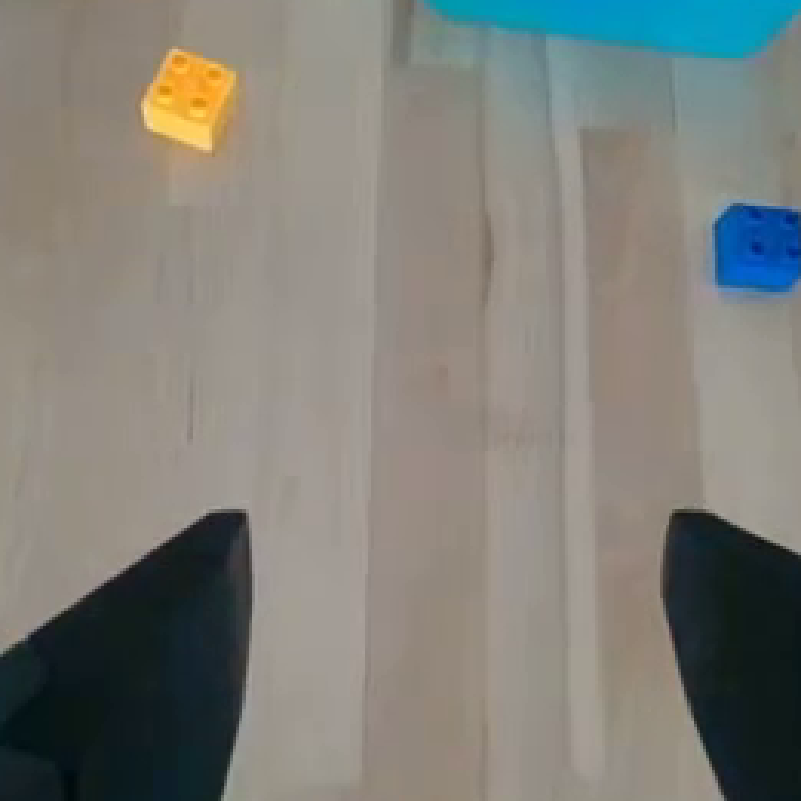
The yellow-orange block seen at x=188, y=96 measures 0.036 m across.
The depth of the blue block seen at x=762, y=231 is 0.439 m.
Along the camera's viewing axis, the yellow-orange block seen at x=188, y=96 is 0.434 m out.
